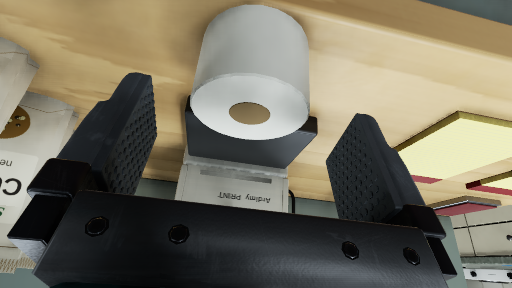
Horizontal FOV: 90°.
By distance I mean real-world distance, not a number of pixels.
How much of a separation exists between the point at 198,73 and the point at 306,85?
0.194ft

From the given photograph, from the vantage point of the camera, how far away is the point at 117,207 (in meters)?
0.06

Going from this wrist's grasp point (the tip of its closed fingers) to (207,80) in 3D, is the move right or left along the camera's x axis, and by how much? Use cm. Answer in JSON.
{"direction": "left", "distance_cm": 2.2}

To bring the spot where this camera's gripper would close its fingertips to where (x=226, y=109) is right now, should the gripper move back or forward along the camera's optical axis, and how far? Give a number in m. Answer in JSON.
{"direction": "forward", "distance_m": 0.019}

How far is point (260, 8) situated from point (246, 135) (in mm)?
78

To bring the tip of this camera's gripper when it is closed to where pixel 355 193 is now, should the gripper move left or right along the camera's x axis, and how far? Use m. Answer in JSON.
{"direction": "right", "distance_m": 0.046}

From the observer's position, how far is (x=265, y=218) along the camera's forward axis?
67 millimetres

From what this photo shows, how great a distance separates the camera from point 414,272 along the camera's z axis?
0.07 m

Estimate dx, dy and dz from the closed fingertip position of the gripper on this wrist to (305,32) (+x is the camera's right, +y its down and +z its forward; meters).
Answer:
(0.032, -0.058, 0.026)

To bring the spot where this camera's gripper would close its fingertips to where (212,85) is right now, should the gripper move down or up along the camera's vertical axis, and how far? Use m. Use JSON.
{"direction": "up", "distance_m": 0.020}

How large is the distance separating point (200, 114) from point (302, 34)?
7.7 cm

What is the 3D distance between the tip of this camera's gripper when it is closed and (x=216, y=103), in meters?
0.03

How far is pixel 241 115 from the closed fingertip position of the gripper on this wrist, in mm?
25

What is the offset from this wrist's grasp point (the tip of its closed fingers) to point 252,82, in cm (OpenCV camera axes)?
(0.0, -2.0, -0.5)

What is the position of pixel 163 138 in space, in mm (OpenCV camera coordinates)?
(-112, -7, 311)

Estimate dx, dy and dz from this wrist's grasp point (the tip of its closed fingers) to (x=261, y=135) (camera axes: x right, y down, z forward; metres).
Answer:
(0.006, 0.004, 0.045)

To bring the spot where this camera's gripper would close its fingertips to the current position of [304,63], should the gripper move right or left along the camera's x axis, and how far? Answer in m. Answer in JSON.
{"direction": "right", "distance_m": 0.029}

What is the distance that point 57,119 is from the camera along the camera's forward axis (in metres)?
0.25

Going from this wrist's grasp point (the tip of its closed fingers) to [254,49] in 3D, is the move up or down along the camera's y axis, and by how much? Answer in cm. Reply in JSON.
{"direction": "up", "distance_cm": 3.7}

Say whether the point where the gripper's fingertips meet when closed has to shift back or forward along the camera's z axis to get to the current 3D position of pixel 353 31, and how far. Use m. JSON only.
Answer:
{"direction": "forward", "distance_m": 0.023}
